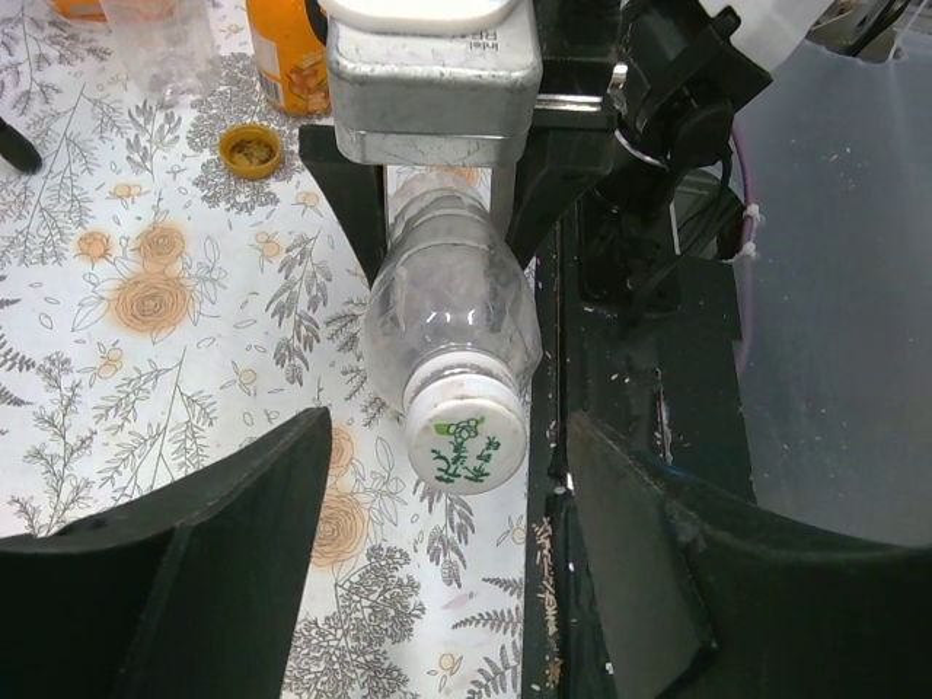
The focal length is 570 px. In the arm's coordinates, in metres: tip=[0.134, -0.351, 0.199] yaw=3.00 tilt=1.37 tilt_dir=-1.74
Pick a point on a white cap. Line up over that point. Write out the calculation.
White cap: pixel (463, 421)
Spot straight below the gripper: (449, 423)
Error right in the image ≈ 0.002 m
Error up in the image ≈ -0.005 m
Image right, in the arm's axes = (cos(yaw), sin(yaw)) = (cos(3.00), sin(3.00)) = (-0.990, 0.141)
Image up, in the arm's axes = (-sin(yaw), cos(yaw)) = (-0.141, -0.990)
Move = error right · image right + error up · image up = 0.002 · (-0.990, 0.141) + (-0.005) · (-0.141, -0.990) = (-0.001, 0.005) m
Goal = tip + move = (0.134, -0.351) + (-0.001, 0.005) = (0.133, -0.346) m
Length of the move = √((-0.001)² + 0.005²) = 0.005 m
Lined up to begin with (within 0.02 m)? 0.005 < 0.02, so yes
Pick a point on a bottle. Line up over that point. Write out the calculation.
Bottle: pixel (452, 334)
Spot straight below the gripper: (449, 423)
Error right in the image ≈ 0.000 m
Error up in the image ≈ 0.025 m
Image right, in the arm's axes = (cos(yaw), sin(yaw)) = (cos(3.00), sin(3.00)) = (-0.990, 0.141)
Image up, in the arm's axes = (-sin(yaw), cos(yaw)) = (-0.141, -0.990)
Move = error right · image right + error up · image up = 0.000 · (-0.990, 0.141) + 0.025 · (-0.141, -0.990) = (-0.004, -0.025) m
Goal = tip + move = (0.134, -0.351) + (-0.004, -0.025) = (0.130, -0.376) m
Length of the move = √((-0.004)² + (-0.025)²) = 0.025 m
Lined up to begin with (within 0.02 m)? 0.025 ≥ 0.02, so no
